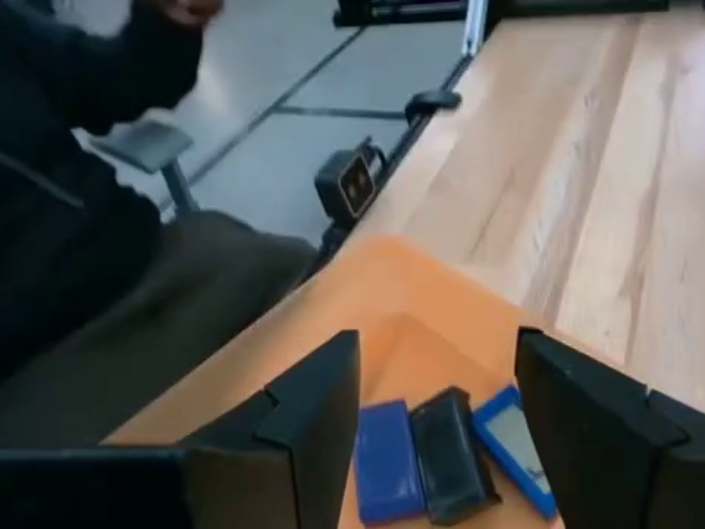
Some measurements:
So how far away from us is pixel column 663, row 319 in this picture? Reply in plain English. The depth is 27.9 centimeters.
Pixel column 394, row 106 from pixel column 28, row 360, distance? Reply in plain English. About 188.1 centimeters.
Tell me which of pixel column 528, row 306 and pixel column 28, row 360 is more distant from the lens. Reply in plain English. I think pixel column 28, row 360.
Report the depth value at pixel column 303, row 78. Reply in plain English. Estimated at 268.6 centimeters.
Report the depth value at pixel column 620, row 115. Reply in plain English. Somewhere near 43.0 centimeters.
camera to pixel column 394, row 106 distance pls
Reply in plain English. It's about 218.4 centimeters away.
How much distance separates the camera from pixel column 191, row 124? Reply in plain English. It's about 265.7 centimeters away.
